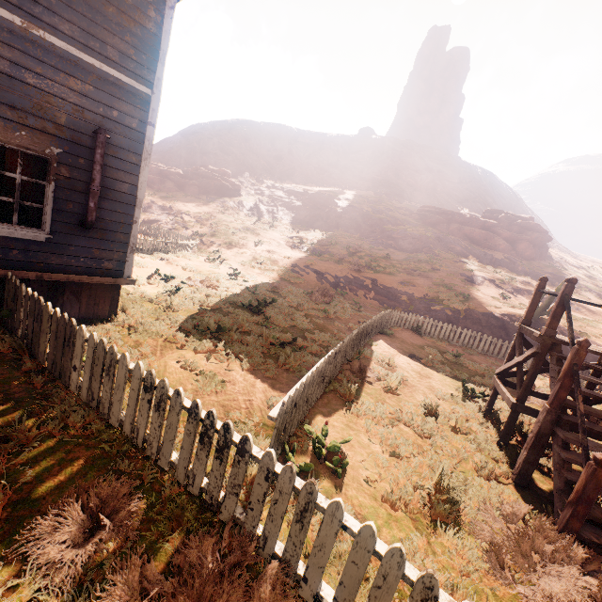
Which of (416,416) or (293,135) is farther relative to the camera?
(293,135)

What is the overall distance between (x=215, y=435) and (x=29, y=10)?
7237 millimetres

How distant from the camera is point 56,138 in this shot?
5.46 m

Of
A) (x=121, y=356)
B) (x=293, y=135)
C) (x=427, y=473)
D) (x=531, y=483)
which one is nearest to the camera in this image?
(x=121, y=356)

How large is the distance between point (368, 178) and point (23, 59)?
6280cm

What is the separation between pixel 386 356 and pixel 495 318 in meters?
11.3

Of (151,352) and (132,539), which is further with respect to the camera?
(151,352)

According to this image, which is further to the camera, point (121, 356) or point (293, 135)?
point (293, 135)

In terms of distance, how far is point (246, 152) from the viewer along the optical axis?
58719 millimetres

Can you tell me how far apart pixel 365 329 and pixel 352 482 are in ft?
19.9

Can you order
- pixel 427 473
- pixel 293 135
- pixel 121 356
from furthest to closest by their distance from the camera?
pixel 293 135, pixel 427 473, pixel 121 356

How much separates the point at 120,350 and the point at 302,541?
511 cm

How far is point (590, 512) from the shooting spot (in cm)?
385

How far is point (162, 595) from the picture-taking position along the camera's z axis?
95.5 inches

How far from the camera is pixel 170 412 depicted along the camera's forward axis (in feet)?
11.2

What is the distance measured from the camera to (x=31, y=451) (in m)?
3.38

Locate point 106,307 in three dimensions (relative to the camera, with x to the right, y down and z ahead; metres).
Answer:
(-4.55, 0.14, 7.05)

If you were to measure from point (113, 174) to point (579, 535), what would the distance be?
9474 millimetres

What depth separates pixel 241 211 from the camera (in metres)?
40.9

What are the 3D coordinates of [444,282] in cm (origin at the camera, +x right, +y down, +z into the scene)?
(1145, -146, 2403)

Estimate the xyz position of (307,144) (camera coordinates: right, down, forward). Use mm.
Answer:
(1300, -33300, 64000)

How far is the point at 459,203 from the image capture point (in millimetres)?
57656

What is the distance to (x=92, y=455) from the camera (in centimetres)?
353
